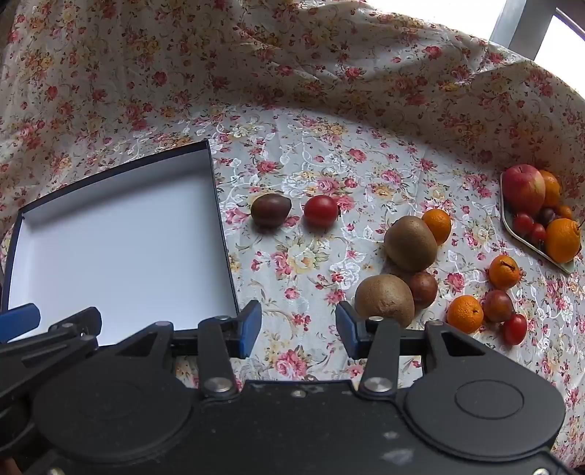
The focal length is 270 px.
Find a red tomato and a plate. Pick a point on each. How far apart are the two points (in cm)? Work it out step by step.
Red tomato: at (321, 211), depth ≈ 27.9 cm
Plate: at (506, 219), depth ≈ 31.5 cm
Difference across the image ≈ 28.0 cm
Depth difference = 31.5 − 27.9 = 3.6 cm
Distance = √(difference across the image² + depth difference²) = √(28.0² + 3.6²) = 28.2 cm
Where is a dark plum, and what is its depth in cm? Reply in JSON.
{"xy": [271, 210], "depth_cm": 27.5}
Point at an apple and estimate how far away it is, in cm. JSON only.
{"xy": [524, 188], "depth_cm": 28.3}
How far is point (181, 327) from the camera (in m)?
0.227
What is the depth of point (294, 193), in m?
0.316
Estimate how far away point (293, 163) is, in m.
0.342
